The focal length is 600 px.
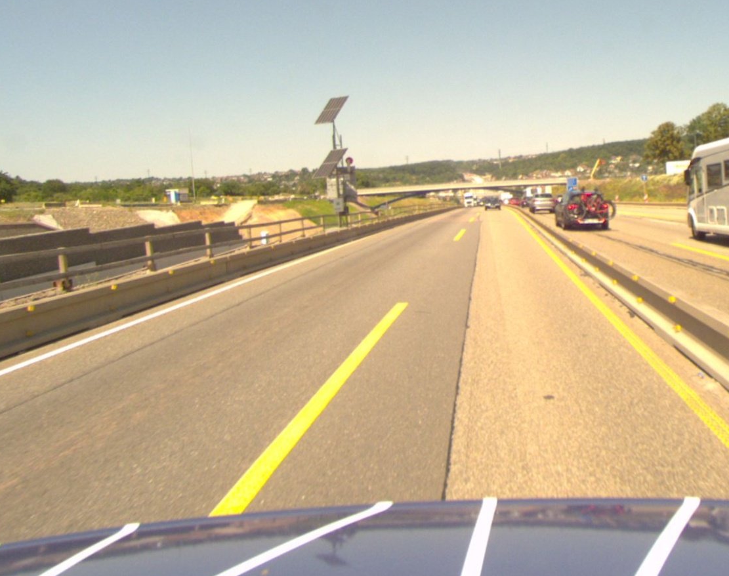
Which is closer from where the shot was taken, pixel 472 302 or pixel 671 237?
pixel 472 302

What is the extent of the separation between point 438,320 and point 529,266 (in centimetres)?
536

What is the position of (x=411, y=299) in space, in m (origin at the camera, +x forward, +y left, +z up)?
(9.68, -0.82, -0.17)

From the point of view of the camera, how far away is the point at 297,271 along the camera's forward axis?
1443 centimetres

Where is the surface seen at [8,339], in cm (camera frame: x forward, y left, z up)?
(764, 372, -49)

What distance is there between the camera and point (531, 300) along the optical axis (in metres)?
8.92

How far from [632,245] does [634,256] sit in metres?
3.17

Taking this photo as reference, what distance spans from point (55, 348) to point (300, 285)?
14.8 ft

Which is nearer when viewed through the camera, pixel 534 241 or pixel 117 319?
pixel 117 319

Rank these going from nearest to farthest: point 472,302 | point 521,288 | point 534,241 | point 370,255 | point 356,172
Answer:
point 472,302
point 521,288
point 370,255
point 534,241
point 356,172

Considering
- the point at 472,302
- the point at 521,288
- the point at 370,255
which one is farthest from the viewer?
the point at 370,255

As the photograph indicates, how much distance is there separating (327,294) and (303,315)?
1.77m

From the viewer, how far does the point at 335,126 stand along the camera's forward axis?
2700 cm

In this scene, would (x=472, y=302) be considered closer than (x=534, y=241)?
Yes

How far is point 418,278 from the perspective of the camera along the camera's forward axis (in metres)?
12.1

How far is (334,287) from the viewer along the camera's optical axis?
37.8 feet

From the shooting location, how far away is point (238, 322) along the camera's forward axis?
8.81m

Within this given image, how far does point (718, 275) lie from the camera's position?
32.8 feet

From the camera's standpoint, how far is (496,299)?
9.19 meters

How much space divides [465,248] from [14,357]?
1236cm

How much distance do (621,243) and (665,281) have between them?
739 centimetres

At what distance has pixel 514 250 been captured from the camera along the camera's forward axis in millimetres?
16013

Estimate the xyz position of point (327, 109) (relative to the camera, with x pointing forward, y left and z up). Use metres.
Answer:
(27.30, 1.53, 8.13)
